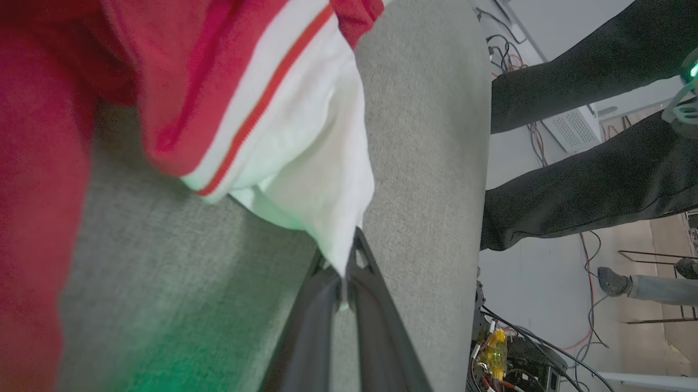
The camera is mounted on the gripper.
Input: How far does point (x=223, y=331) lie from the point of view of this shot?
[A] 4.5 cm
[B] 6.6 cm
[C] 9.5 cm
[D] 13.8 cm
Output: C
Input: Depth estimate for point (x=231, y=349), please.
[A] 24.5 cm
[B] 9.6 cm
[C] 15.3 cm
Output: B
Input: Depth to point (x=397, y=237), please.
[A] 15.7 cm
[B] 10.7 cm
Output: A
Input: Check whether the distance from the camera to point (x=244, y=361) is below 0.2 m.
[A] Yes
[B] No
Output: A
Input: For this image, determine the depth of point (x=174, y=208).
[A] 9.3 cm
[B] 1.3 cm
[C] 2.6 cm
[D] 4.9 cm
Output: A
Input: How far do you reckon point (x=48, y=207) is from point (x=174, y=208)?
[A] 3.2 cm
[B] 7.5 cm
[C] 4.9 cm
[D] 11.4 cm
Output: A
